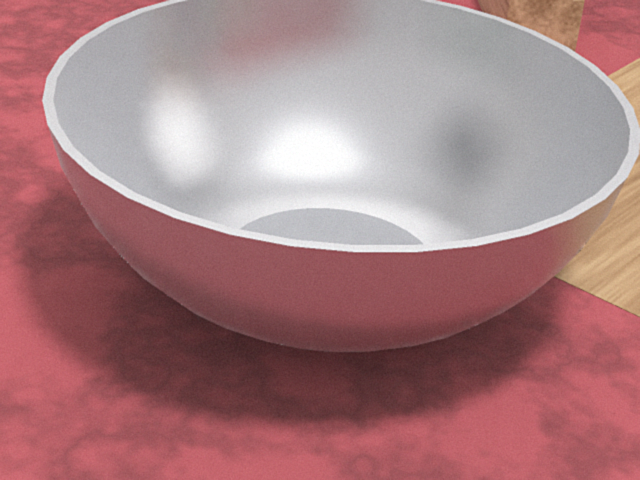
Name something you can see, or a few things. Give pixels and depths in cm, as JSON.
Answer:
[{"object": "bowl", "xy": [339, 161], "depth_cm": 44.7}]

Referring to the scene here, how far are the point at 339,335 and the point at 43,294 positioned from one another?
0.358 feet

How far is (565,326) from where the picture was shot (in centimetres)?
39.1

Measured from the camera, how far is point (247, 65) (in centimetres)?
44.4

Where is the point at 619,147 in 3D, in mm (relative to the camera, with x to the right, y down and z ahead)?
(89, -27, 369)

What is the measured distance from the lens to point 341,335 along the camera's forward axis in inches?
12.93

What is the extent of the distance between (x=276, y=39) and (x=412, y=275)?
166 millimetres

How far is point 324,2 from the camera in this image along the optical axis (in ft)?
1.462

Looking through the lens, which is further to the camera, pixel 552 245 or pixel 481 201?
pixel 481 201

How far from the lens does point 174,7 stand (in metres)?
0.425

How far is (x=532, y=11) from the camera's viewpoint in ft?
1.828

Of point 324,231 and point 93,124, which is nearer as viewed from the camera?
point 93,124

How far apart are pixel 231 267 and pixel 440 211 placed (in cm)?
13.8

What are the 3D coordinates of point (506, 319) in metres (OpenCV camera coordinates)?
(0.059, 0.025, 0.393)

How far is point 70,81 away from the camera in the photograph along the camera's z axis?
14.98 inches

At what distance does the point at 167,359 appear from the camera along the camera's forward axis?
0.364 m

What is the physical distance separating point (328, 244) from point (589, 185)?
0.116m

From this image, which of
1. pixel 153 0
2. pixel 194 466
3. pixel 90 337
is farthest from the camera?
pixel 153 0
